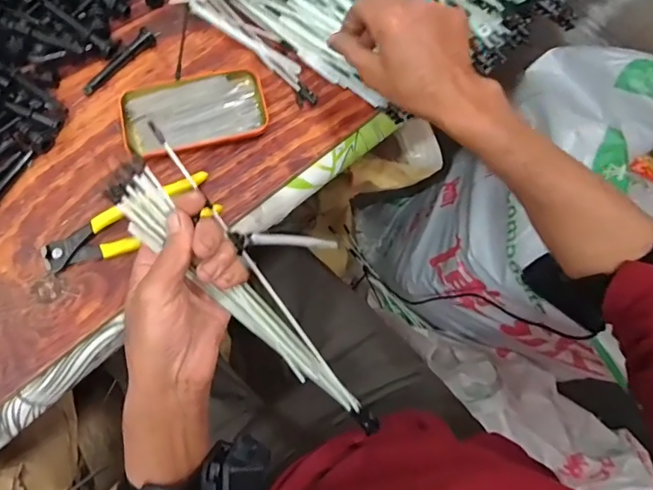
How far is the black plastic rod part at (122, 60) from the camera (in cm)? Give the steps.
Edges: (87, 96), (152, 32)
True span ~ 9.7 cm
Apparent span = sqrt((152 - 87)**2 + (96 - 32)**2) = 91 px
Focal length ~ 490 px
Distance = focal length * true span / apparent span = 490 * 9.7 / 91 = 52.2 cm
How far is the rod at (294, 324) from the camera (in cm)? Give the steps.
Edges: (149, 119), (371, 432)
True span ~ 29.6 cm
Apparent span = sqrt((371 - 149)**2 + (432 - 119)**2) = 384 px
Distance = focal length * true span / apparent span = 490 * 29.6 / 384 = 37.8 cm
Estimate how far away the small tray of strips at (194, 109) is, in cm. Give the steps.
Edges: (123, 127), (264, 99)
True span ~ 14.5 cm
Apparent span = sqrt((264 - 123)**2 + (127 - 99)**2) = 144 px
Distance = focal length * true span / apparent span = 490 * 14.5 / 144 = 49.3 cm
